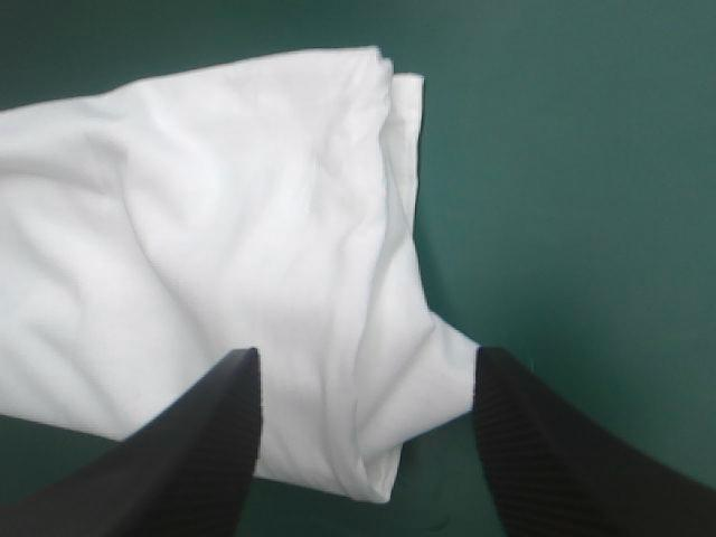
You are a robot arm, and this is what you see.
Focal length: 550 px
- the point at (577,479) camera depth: 7 cm
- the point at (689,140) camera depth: 21 cm
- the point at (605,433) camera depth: 8 cm
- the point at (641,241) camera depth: 21 cm
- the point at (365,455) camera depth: 21 cm
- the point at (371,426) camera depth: 21 cm
